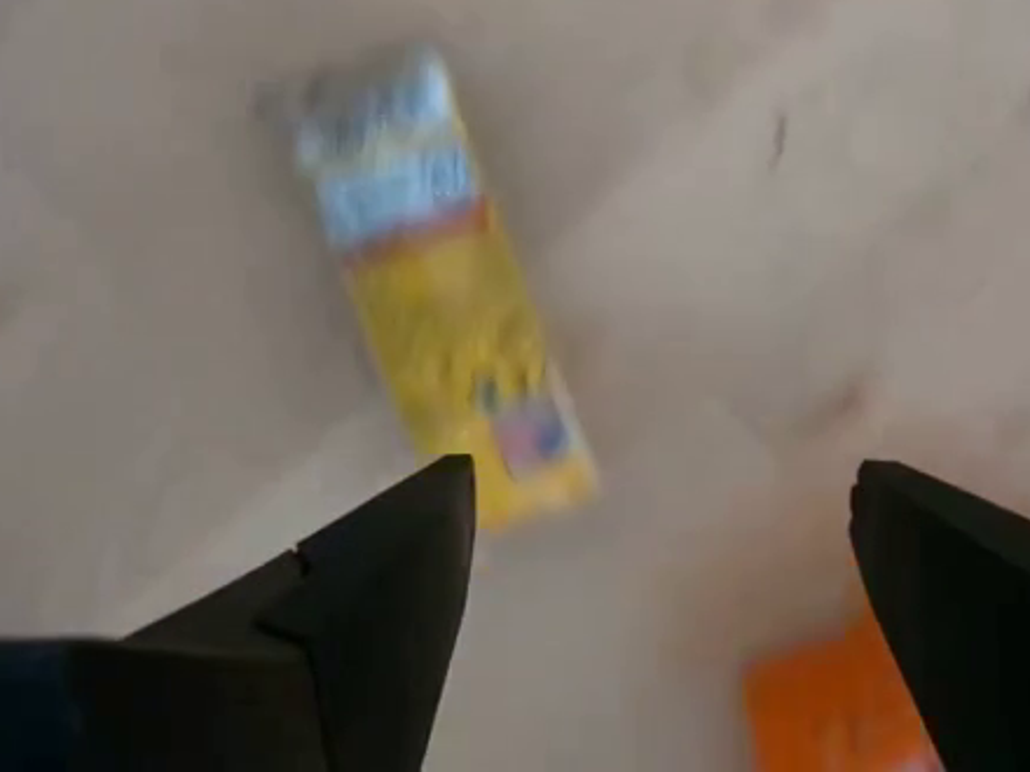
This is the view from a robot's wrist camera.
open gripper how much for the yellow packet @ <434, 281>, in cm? around 3.1 cm
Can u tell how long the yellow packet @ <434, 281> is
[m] around 0.091 m
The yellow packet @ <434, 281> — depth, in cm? around 14.0 cm
